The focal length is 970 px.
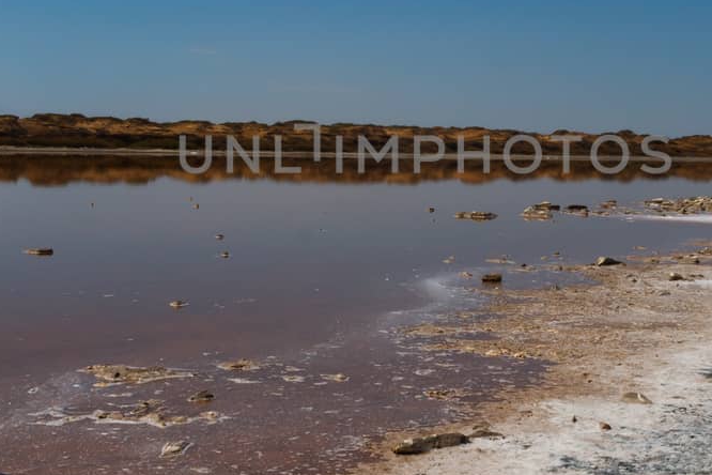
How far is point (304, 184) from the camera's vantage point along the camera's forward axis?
49.2m

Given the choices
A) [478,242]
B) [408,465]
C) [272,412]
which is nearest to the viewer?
[408,465]

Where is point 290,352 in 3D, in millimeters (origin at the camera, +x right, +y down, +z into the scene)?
(-803, 1420, 12391)

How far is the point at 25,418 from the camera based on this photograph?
9464 millimetres

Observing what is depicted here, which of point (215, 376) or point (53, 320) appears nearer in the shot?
point (215, 376)

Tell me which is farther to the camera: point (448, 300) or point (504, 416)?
point (448, 300)

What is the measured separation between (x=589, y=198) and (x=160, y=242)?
2418cm

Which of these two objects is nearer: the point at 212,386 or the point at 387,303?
the point at 212,386

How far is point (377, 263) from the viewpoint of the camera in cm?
2075

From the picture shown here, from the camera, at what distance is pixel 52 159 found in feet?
263

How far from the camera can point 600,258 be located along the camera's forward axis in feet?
68.0

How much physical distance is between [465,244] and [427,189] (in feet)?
74.7

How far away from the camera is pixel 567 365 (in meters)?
11.5

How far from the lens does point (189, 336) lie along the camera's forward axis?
13286 millimetres

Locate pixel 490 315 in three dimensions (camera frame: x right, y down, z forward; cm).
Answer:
(208, 118, 1491)

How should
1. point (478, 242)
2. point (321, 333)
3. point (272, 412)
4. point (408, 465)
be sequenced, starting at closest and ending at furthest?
point (408, 465), point (272, 412), point (321, 333), point (478, 242)

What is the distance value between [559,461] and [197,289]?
10.2m

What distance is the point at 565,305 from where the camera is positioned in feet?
51.3

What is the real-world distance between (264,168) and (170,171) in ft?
27.0

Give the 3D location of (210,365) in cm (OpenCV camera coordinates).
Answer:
(-169, 147, 1166)

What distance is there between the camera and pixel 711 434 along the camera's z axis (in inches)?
339

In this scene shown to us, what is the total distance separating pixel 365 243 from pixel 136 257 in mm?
5881

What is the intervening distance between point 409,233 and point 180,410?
1754cm
